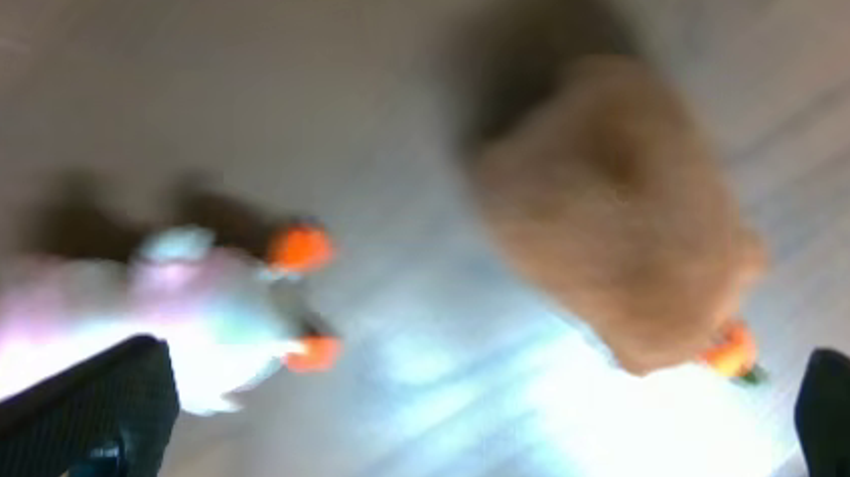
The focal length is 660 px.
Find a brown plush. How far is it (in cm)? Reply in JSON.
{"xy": [599, 188], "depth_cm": 19.6}
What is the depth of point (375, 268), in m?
0.28
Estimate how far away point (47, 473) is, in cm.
7.1
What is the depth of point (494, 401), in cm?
29.6
